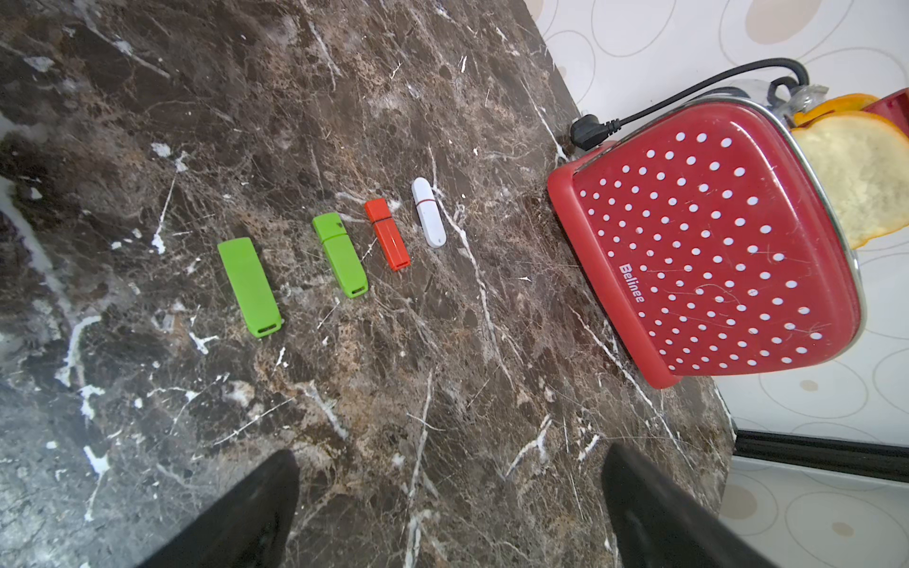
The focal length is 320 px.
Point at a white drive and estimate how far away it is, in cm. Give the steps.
Position in the image: (429, 212)
Edges: (418, 177), (438, 247)
Size in the image = sqrt((438 - 418)^2 + (247 - 177)^2) = 73 px
Actual size: about 6.1 cm
Distance from the camera = focal length * actual size / size in the image = 320 * 6.1 / 73 = 26.7 cm
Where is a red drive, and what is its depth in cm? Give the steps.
Position in the image: (388, 241)
Edges: (373, 200), (402, 268)
Size in the image = sqrt((402 - 373)^2 + (268 - 200)^2) = 74 px
Actual size: about 5.6 cm
Distance from the camera = focal length * actual size / size in the image = 320 * 5.6 / 74 = 24.2 cm
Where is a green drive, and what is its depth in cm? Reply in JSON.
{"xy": [251, 288], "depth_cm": 19.4}
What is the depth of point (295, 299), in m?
0.214
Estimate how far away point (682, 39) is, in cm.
40.7
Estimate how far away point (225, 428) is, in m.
0.179
